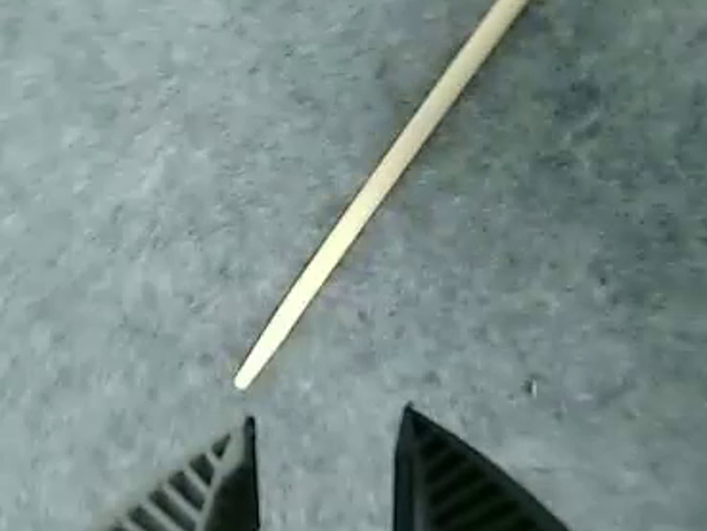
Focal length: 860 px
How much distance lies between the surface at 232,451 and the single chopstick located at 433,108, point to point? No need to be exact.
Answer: 5 in
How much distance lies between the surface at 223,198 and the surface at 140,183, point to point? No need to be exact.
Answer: 1 in
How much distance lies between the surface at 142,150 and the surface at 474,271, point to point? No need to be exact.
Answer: 4 in
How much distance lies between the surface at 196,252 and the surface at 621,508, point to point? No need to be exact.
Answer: 5 in
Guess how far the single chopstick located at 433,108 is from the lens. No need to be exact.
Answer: 9 in
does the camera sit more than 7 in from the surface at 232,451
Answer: nope
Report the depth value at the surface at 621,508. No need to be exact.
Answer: 8 in
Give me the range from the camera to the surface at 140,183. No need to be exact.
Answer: 10 in
